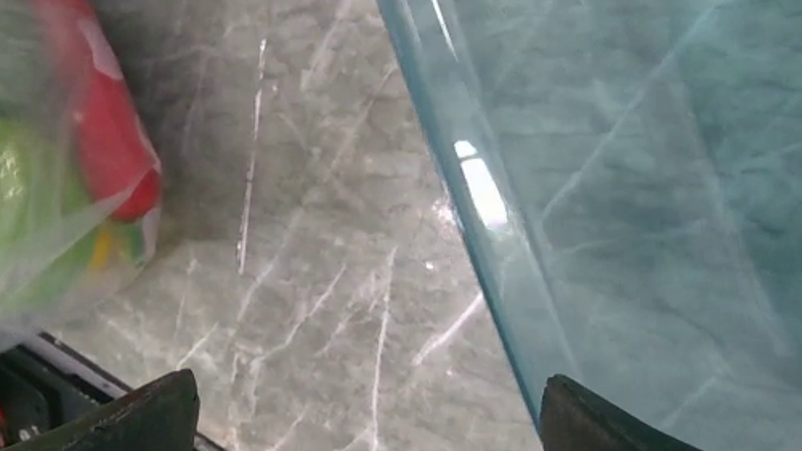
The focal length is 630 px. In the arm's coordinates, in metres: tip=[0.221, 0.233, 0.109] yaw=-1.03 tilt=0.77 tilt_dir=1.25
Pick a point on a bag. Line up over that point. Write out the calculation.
Bag: at (13, 172)
Where the gripper would land: (519, 289)
Error right in the image ≈ -0.120 m
Error up in the image ≈ 0.045 m
Image right, in the arm's axes = (cos(yaw), sin(yaw)) = (cos(-1.03), sin(-1.03)) = (0.515, -0.857)
Image up, in the arm's axes = (-sin(yaw), cos(yaw)) = (0.857, 0.515)
Move = error right · image right + error up · image up = -0.120 · (0.515, -0.857) + 0.045 · (0.857, 0.515) = (-0.023, 0.126) m
Target = tip + move = (0.221, 0.233) + (-0.023, 0.126) = (0.198, 0.359) m
Distance to move = √((-0.023)² + 0.126²) = 0.128 m
Lined up before moving (within 0.02 m)? 0.128 ≥ 0.02, so no
